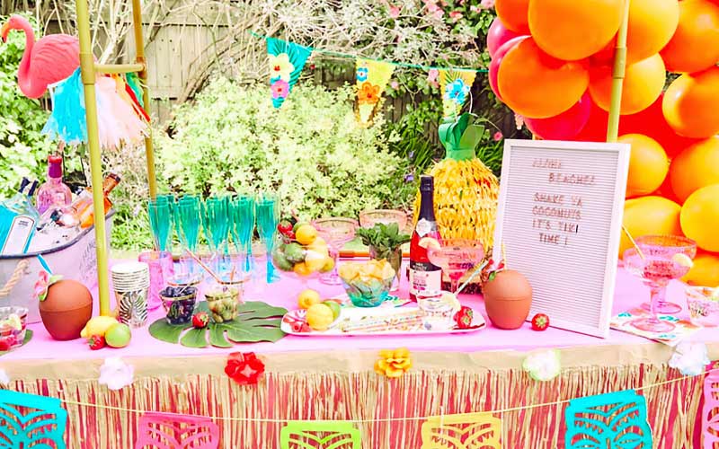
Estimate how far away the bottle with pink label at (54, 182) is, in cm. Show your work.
Opposite edges: (51, 154), (51, 208)
True size ≈ 12.6 cm
Apparent size = 208 − 154 = 54 px
Focal length ≈ 590 px
Distance = focal length × true size / apparent size = 590 × 12.6 / 54 = 137.7 cm
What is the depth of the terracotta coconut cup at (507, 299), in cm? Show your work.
Opposite edges: (507, 269), (507, 330)
True size ≈ 12.0 cm
Apparent size = 330 − 269 = 61 px
Distance = focal length × true size / apparent size = 590 × 12.0 / 61 = 116.1 cm
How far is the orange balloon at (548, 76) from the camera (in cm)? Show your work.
Opposite edges: (497, 78), (588, 78)
True size ≈ 18.9 cm
Apparent size = 588 − 497 = 91 px
Distance = focal length × true size / apparent size = 590 × 18.9 / 91 = 122.5 cm
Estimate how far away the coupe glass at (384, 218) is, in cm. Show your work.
Opposite edges: (358, 217), (408, 220)
True size ≈ 13.1 cm
Apparent size = √((408 − 358)² + (220 − 217)²) = 50 px
Distance = focal length × true size / apparent size = 590 × 13.1 / 50 = 154.6 cm
